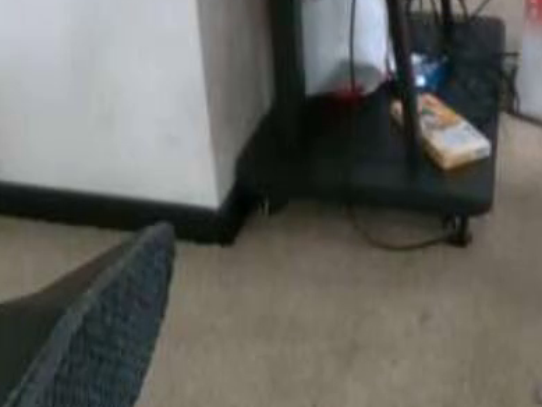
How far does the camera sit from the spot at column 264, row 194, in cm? 112.0
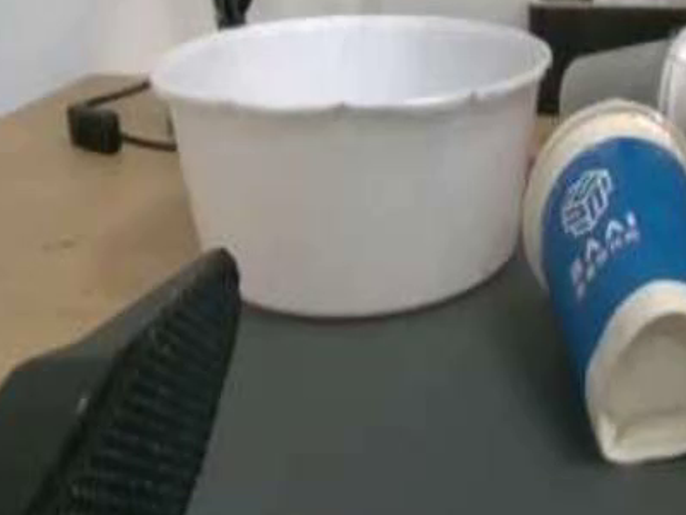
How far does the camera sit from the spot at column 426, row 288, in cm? 42.0
